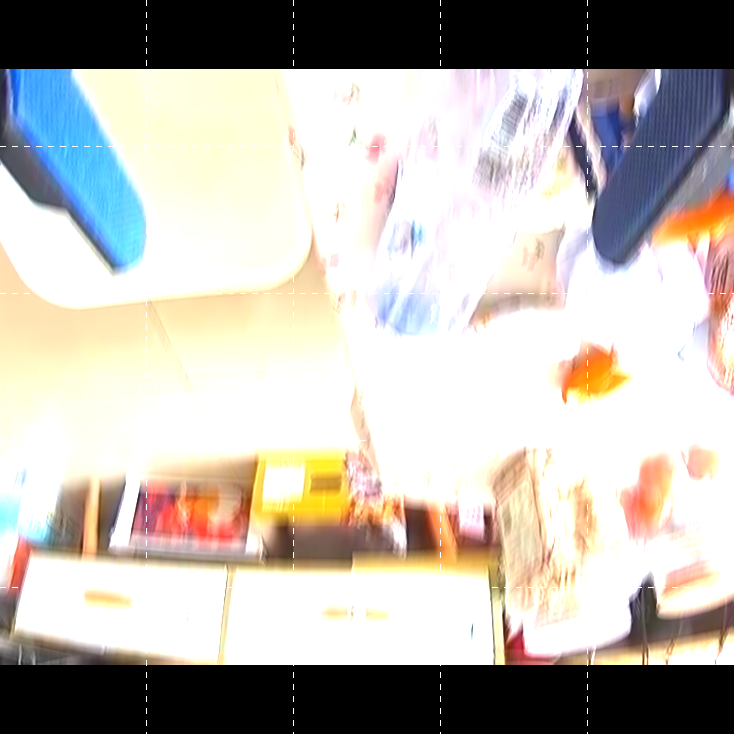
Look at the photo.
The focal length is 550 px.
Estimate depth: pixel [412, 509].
105.8 cm from the camera.

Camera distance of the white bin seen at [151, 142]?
That's 47.7 cm.

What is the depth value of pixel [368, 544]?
The depth is 103.5 cm.

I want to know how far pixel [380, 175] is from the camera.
Estimated at 25.7 cm.

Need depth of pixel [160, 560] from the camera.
Somewhere near 102.5 cm.

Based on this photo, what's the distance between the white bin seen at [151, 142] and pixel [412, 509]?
It's about 82.5 cm.

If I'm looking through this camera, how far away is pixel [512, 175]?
I'd estimate 18.7 cm.

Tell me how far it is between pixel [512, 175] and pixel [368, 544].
About 94.5 cm apart.

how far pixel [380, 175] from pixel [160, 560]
Approximately 100.5 cm.

